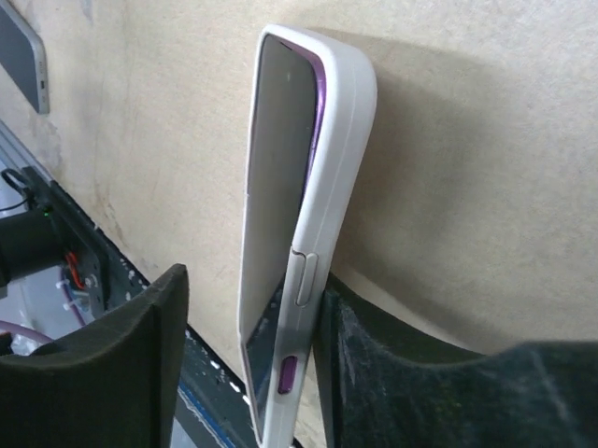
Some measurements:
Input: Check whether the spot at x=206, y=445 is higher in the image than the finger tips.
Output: no
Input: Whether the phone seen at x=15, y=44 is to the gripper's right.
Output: no
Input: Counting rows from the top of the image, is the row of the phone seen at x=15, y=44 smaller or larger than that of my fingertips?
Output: smaller
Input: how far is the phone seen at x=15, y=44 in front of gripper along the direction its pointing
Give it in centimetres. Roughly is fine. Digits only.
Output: 26
